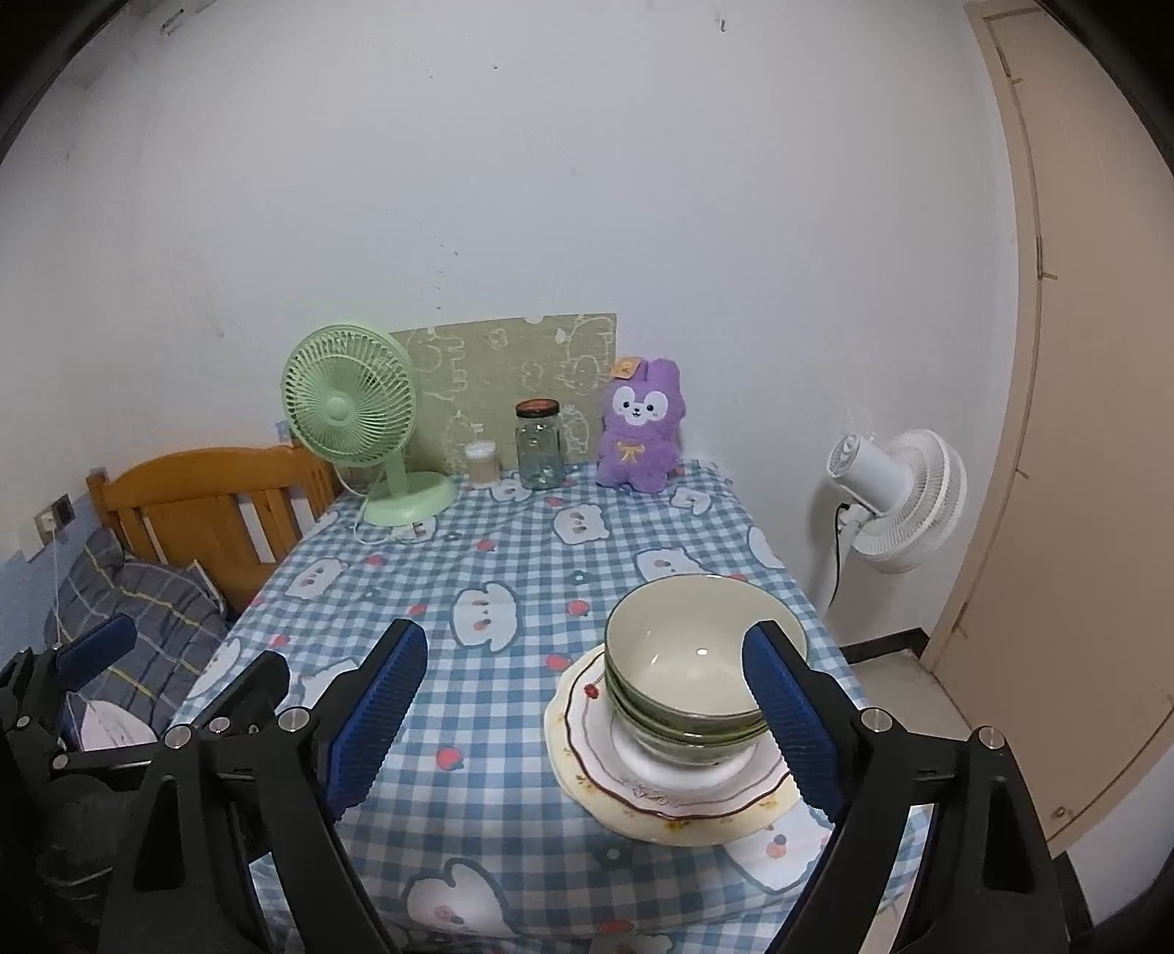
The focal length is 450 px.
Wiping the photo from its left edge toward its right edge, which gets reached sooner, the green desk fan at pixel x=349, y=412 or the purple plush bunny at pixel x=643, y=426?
the green desk fan
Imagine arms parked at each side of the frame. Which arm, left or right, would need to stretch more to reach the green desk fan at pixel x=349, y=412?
right
